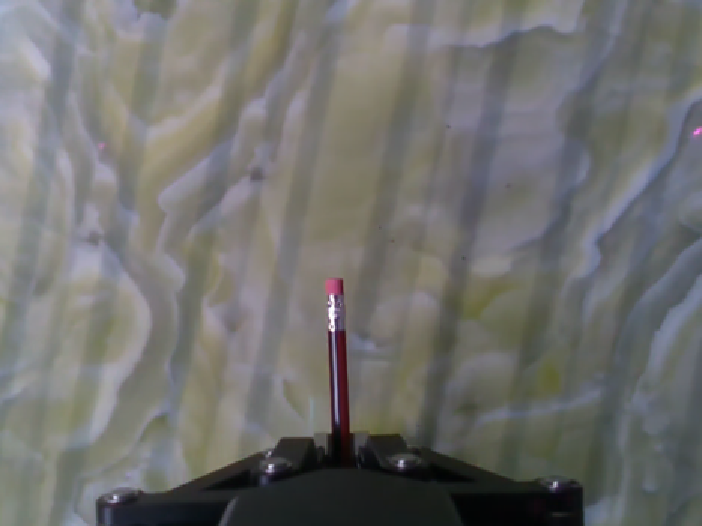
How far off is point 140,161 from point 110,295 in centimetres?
6.4

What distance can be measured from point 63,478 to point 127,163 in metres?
0.151

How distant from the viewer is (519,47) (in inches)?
12.17

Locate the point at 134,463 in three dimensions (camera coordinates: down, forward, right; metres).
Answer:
(0.094, 0.320, -0.101)

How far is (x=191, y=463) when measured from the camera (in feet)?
1.048

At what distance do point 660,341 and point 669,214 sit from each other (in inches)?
2.30

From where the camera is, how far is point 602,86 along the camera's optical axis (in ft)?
1.014

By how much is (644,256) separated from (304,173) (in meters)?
0.160

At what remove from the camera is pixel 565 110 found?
0.310m

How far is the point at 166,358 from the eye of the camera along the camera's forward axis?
0.318 metres

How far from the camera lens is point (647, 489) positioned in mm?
315

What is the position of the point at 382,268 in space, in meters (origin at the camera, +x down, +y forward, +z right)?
(0.002, 0.314, 0.015)

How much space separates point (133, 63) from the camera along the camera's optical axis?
313 millimetres

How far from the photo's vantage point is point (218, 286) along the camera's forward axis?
316mm

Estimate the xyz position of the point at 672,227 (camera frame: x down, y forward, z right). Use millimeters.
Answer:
(-16, 311, 147)

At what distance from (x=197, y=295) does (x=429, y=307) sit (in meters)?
0.108

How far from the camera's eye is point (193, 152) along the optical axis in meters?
0.314

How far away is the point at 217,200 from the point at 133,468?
13.1 cm
